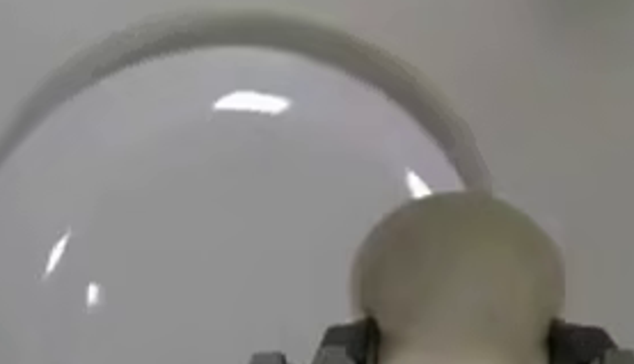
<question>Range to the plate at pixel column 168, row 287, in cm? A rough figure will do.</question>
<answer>47 cm.</answer>
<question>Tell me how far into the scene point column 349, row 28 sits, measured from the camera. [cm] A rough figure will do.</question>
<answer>48 cm.</answer>
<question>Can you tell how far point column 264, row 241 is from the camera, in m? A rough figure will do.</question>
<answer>0.48 m.</answer>
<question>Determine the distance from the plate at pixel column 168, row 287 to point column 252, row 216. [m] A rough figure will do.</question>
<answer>0.06 m.</answer>
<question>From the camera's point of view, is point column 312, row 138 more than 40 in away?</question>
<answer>No.</answer>
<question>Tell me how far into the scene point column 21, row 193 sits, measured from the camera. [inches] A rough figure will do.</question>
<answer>18 in.</answer>
